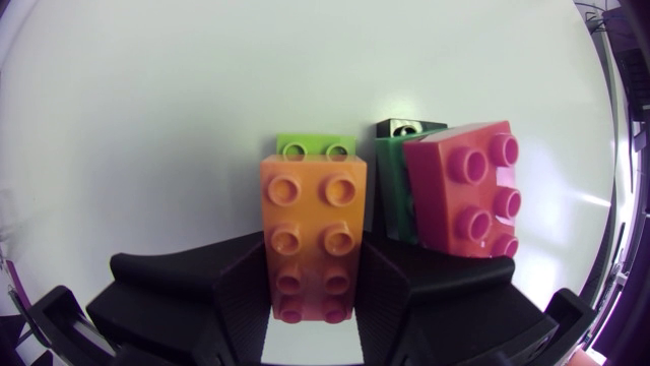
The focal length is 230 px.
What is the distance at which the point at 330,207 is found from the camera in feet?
0.247

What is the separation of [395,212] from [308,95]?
0.224 feet

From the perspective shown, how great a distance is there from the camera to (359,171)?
7.4 cm

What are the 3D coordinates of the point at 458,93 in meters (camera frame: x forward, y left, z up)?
(0.112, -0.083, 0.046)

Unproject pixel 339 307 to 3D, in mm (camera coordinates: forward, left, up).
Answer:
(80, -9, -54)

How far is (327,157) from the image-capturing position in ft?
0.279

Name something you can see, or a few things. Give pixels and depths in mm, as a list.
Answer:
- orange eight-stud brick (309, 239): 77 mm
- dark green brick (391, 193): 79 mm
- large red brick (462, 193): 51 mm
- lime green brick (317, 147): 92 mm

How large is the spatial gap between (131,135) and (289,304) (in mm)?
128

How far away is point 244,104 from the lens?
0.108 metres

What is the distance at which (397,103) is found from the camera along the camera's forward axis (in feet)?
0.364

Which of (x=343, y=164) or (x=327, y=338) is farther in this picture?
(x=327, y=338)

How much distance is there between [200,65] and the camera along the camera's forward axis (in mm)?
104

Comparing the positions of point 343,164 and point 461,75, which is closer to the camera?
point 343,164

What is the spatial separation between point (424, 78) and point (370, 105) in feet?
0.121

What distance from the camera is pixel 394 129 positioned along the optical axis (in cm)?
9.1

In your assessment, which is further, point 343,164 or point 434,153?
point 343,164

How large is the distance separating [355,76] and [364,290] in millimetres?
97

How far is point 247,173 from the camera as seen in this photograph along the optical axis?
0.364 feet
